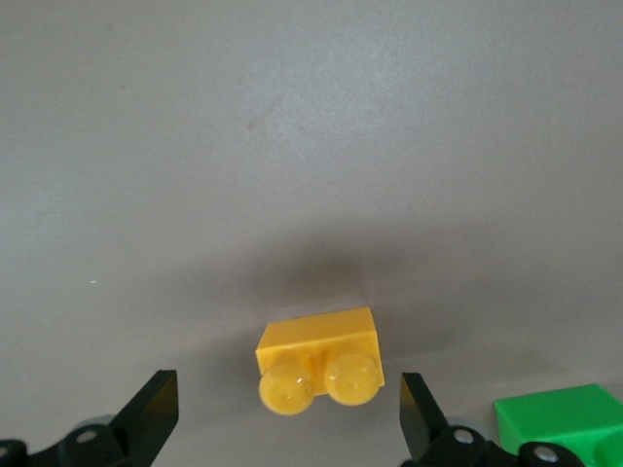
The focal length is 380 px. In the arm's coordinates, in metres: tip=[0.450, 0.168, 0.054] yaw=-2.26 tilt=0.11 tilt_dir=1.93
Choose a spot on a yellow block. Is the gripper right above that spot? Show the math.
Yellow block: at (319, 359)
Going straight down, the gripper lands at: (295, 359)
Offset right in the image ≈ 0.012 m
Offset up in the image ≈ -0.002 m
Image right, in the arm's axes = (cos(yaw), sin(yaw)) = (cos(-2.26), sin(-2.26)) = (-0.636, -0.772)
Image up, in the arm's axes = (-sin(yaw), cos(yaw)) = (0.772, -0.636)
Move = offset right · image right + offset up · image up = 0.012 · (-0.636, -0.772) + (-0.002) · (0.772, -0.636) = (-0.009, -0.008) m
New position = tip + move = (0.450, 0.168) + (-0.009, -0.008) = (0.441, 0.160) m
Length of the move = √((-0.009)² + (-0.008)²) = 0.012 m
Lined up (within 0.02 m)? 0.012 < 0.02, so yes
